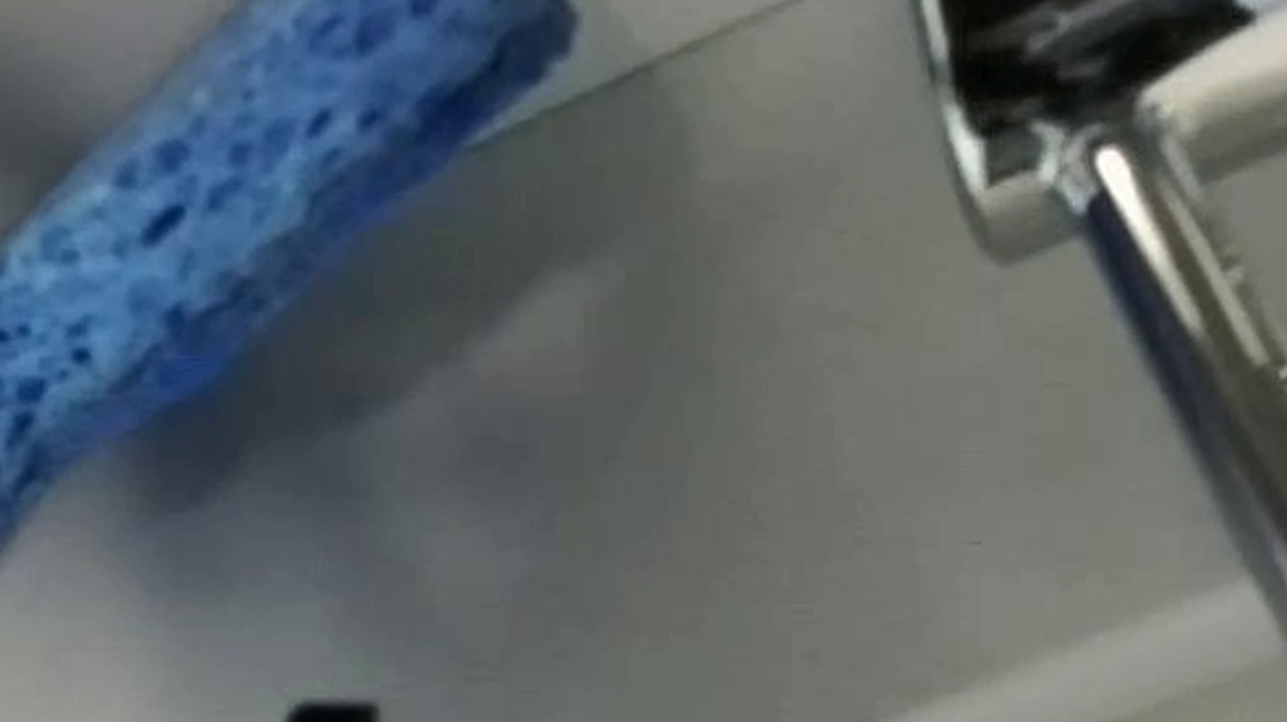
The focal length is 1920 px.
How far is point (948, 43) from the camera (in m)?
0.159
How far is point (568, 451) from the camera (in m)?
0.232
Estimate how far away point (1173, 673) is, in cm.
21.3
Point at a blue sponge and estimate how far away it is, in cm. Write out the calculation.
Pixel: (406, 24)
Opposite edges: (40, 209), (209, 380)
Size in the image = √((209 − 40)² + (380 − 209)²) = 240 px
True size ≈ 2.1 cm
Distance = focal length × true size / size in the image = 1920 × 2.1 / 240 = 16.8 cm
